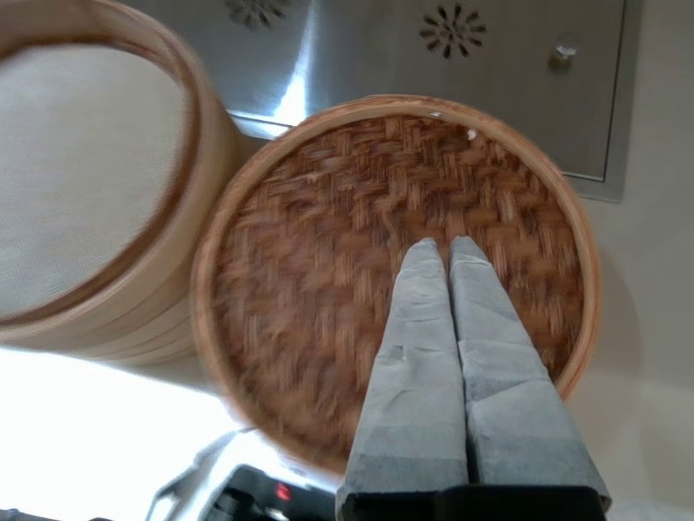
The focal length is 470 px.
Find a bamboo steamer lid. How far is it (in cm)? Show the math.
Position in the image: (400, 168)
Endpoints: (196, 335), (582, 209)
Size in the image = sqrt((582 - 196)^2 + (335 - 209)^2) = 406 px
Actual size ≈ 27.8 cm
Depth = focal length * actual size / size in the image = 470 * 27.8 / 406 = 32.2 cm
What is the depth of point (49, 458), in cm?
48.8
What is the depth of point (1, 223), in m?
0.355
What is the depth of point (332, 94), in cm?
59.4
